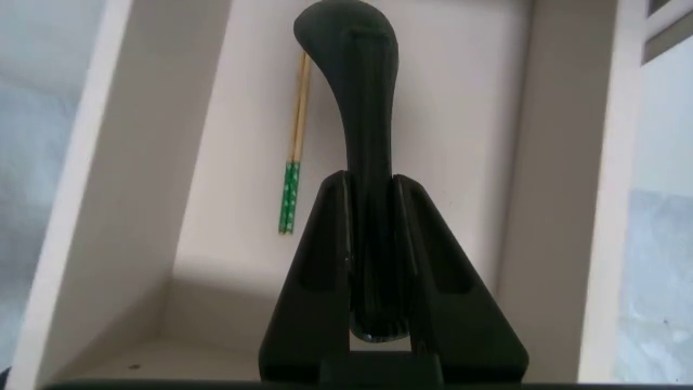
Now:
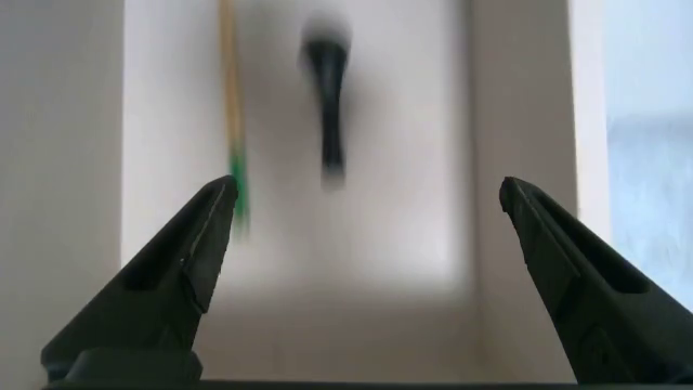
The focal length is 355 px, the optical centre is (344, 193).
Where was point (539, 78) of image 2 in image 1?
[572, 179]
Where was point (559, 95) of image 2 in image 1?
[588, 200]
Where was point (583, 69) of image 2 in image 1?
[611, 182]
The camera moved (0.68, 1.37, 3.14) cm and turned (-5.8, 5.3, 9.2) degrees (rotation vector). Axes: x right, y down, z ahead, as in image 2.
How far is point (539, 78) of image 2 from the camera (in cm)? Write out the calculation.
Match in image 1: (572, 179)
Lens distortion: small
Corrected for the turn = (572, 179) rotated by (5.8, -5.3, -9.2) degrees = (523, 112)
Shift in y = 112 - 78 = 34 px
Pixels from centre = 112 - 193 = -81 px
Depth = (focal length * move down - pixels from centre * move ahead) / shift = (355 * 1.37 - (-81) * 3.14) / 34 = (486.35 - (-254.34)) / 34 = 740.69 / 34 = 21.8 cm
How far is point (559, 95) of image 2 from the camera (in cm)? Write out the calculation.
Match in image 1: (588, 200)
Lens distortion: small
Corrected for the turn = (588, 200) rotated by (5.8, -5.3, -9.2) degrees = (540, 130)
Shift in y = 130 - 95 = 35 px
Pixels from centre = 130 - 193 = -63 px
Depth = (focal length * move down - pixels from centre * move ahead) / shift = (355 * 1.37 - (-63) * 3.14) / 35 = (486.35 - (-197.82)) / 35 = 684.17 / 35 = 19.5 cm
